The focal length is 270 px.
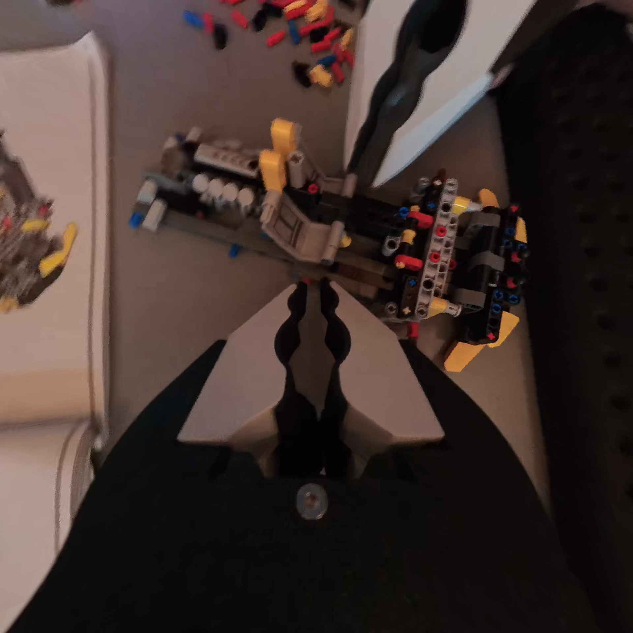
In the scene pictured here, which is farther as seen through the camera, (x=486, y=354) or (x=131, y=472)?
(x=486, y=354)

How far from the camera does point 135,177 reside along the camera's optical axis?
0.174m

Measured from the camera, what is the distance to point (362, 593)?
0.130ft

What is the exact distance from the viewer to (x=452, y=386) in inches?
3.10

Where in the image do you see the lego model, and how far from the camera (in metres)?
(342, 226), 0.145 metres

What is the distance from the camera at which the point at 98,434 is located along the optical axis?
0.140 m

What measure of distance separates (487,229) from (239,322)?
15.4cm

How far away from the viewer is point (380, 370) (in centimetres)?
8.4

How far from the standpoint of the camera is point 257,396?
0.075m

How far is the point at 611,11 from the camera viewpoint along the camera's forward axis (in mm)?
198

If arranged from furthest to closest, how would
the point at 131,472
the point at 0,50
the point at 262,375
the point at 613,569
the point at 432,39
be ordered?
the point at 0,50, the point at 432,39, the point at 613,569, the point at 262,375, the point at 131,472

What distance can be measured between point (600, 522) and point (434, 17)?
0.275 meters

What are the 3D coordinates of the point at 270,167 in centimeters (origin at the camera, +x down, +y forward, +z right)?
(-6.4, 11.4, -2.0)

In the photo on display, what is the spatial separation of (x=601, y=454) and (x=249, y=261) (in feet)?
0.727

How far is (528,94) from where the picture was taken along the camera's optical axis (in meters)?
0.183

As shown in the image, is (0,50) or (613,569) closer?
(613,569)

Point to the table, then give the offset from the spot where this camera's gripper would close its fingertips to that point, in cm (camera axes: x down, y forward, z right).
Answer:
[192,308], offset (1.0, 0.7, -7.5)

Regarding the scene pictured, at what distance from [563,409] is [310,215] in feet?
0.583

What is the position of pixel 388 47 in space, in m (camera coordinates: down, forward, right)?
(-0.126, 0.125, 0.034)
